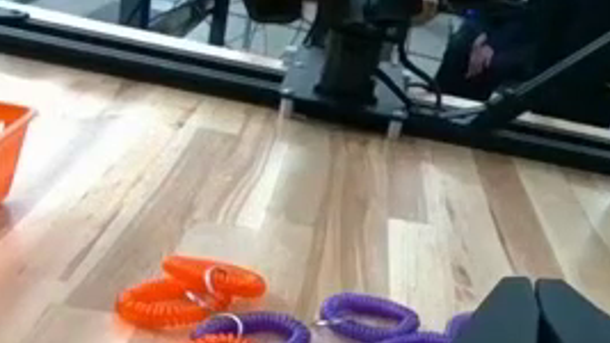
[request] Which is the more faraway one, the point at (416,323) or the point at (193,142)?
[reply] The point at (193,142).
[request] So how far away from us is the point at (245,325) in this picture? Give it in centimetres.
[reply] 40 centimeters.
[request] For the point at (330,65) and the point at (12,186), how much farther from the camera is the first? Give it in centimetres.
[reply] 23 centimeters.
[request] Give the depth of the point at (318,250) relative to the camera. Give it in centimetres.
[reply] 50 centimeters.
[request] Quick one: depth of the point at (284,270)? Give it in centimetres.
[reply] 47 centimeters.
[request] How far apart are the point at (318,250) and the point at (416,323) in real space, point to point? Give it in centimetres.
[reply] 10 centimeters.
